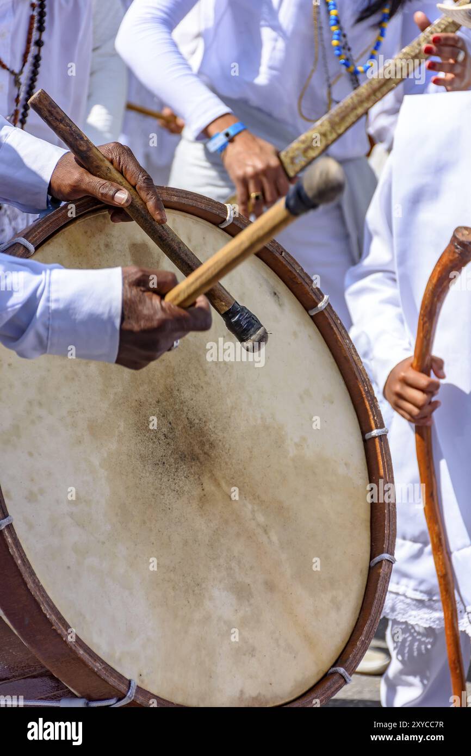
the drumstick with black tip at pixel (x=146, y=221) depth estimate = 156 cm
